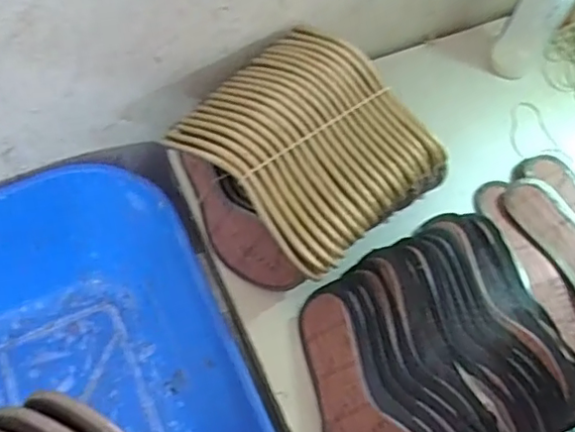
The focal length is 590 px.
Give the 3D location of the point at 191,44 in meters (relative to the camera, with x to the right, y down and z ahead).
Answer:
(-0.104, -0.186, 0.638)

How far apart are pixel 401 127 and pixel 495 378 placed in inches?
9.98

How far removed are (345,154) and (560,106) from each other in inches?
14.48

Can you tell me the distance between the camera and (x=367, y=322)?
56.9 centimetres

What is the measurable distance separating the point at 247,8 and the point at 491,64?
0.351 metres

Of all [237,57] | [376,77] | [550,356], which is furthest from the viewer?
[237,57]

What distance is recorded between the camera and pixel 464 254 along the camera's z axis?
0.613m

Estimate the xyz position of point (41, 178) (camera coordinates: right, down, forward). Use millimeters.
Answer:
(-290, -44, 694)

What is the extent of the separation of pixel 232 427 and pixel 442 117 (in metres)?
0.465

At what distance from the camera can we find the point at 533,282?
61.9 cm

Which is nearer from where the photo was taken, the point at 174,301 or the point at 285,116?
the point at 285,116

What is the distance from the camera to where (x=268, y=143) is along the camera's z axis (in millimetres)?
578

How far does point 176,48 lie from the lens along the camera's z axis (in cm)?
63.4

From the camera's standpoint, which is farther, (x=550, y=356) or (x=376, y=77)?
(x=376, y=77)

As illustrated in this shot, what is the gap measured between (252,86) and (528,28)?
365 millimetres

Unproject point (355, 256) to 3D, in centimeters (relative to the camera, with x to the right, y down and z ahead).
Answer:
(7.4, 4.4, 63.9)

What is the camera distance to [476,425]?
0.514 meters

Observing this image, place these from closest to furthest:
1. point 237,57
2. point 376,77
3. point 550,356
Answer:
point 550,356, point 376,77, point 237,57

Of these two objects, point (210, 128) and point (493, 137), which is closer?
point (210, 128)

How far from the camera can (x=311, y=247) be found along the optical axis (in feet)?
1.699

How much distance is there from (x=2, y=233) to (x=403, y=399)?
0.509 metres

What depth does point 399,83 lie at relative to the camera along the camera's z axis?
81.3cm

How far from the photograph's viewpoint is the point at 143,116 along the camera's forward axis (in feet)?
2.280
